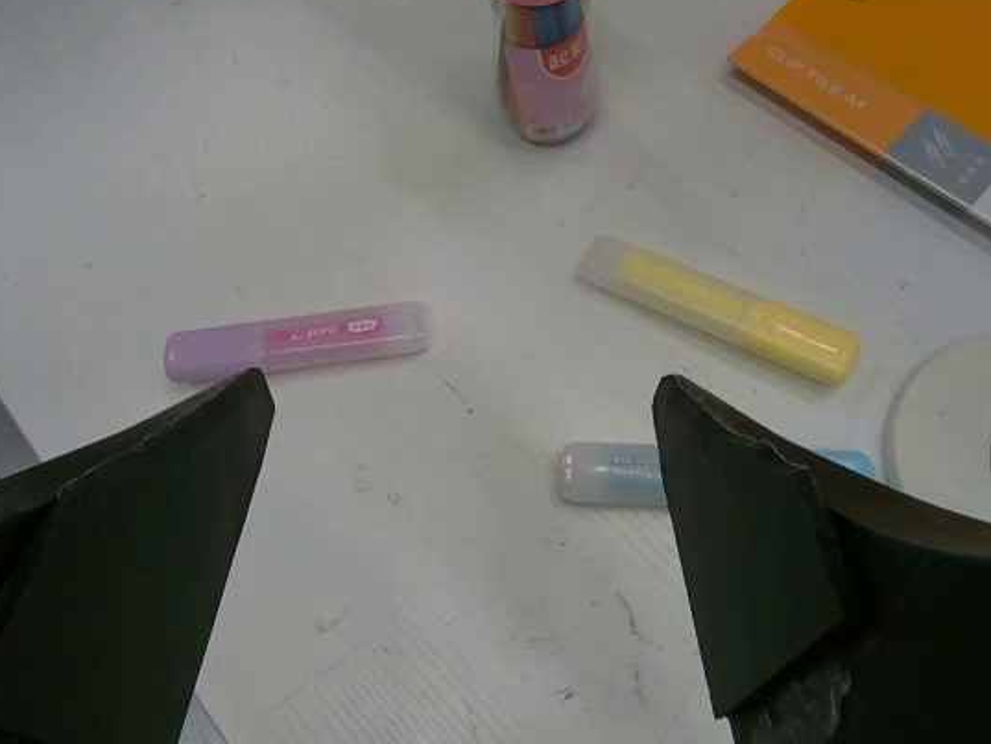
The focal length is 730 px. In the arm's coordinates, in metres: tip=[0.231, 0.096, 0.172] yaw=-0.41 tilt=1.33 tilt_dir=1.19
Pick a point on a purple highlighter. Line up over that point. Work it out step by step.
Purple highlighter: pixel (298, 342)
Where the gripper would land: (516, 518)
Gap right in the picture ~ -0.094 m
Gap up in the picture ~ 0.074 m
Picture right, in the arm's axes = (cos(yaw), sin(yaw)) = (cos(-0.41), sin(-0.41)) = (0.917, -0.399)
Picture up, in the arm's axes = (-sin(yaw), cos(yaw)) = (0.399, 0.917)
Move = gap right * picture right + gap up * picture up = -0.094 * (0.917, -0.399) + 0.074 * (0.399, 0.917) = (-0.057, 0.105) m
Target = tip + move = (0.231, 0.096) + (-0.057, 0.105) = (0.174, 0.201) m
Distance to move = sqrt((-0.057)**2 + 0.105**2) = 0.119 m
Lined up before the move (within 0.02 m)? 0.119 >= 0.02, so no
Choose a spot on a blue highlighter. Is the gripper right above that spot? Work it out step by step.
Blue highlighter: pixel (611, 473)
Where the gripper would land: (516, 518)
Gap right in the picture ~ 0.039 m
Gap up in the picture ~ 0.016 m
Picture right, in the arm's axes = (cos(yaw), sin(yaw)) = (cos(-0.41), sin(-0.41)) = (0.917, -0.399)
Picture up, in the arm's axes = (-sin(yaw), cos(yaw)) = (0.399, 0.917)
Move = gap right * picture right + gap up * picture up = 0.039 * (0.917, -0.399) + 0.016 * (0.399, 0.917) = (0.042, -0.001) m
Target = tip + move = (0.231, 0.096) + (0.042, -0.001) = (0.273, 0.095) m
Distance to move = sqrt(0.042**2 + (-0.001)**2) = 0.042 m
Lined up (within 0.02 m)? 0.042 >= 0.02, so no
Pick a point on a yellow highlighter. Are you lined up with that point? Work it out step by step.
Yellow highlighter: pixel (718, 307)
Where the gripper would land: (516, 518)
Gap right in the picture ~ 0.087 m
Gap up in the picture ~ 0.081 m
Picture right, in the arm's axes = (cos(yaw), sin(yaw)) = (cos(-0.41), sin(-0.41)) = (0.917, -0.399)
Picture up, in the arm's axes = (-sin(yaw), cos(yaw)) = (0.399, 0.917)
Move = gap right * picture right + gap up * picture up = 0.087 * (0.917, -0.399) + 0.081 * (0.399, 0.917) = (0.112, 0.040) m
Target = tip + move = (0.231, 0.096) + (0.112, 0.040) = (0.343, 0.136) m
Distance to move = sqrt(0.112**2 + 0.040**2) = 0.119 m
Lined up (within 0.02 m)? 0.119 >= 0.02, so no
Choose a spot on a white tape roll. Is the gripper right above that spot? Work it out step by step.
White tape roll: pixel (990, 431)
Where the gripper would land: (516, 518)
Gap right in the picture ~ 0.184 m
Gap up in the picture ~ 0.029 m
Picture right, in the arm's axes = (cos(yaw), sin(yaw)) = (cos(-0.41), sin(-0.41)) = (0.917, -0.399)
Picture up, in the arm's axes = (-sin(yaw), cos(yaw)) = (0.399, 0.917)
Move = gap right * picture right + gap up * picture up = 0.184 * (0.917, -0.399) + 0.029 * (0.399, 0.917) = (0.180, -0.047) m
Target = tip + move = (0.231, 0.096) + (0.180, -0.047) = (0.411, 0.049) m
Distance to move = sqrt(0.180**2 + (-0.047)**2) = 0.186 m
Lined up (within 0.02 m)? 0.186 >= 0.02, so no
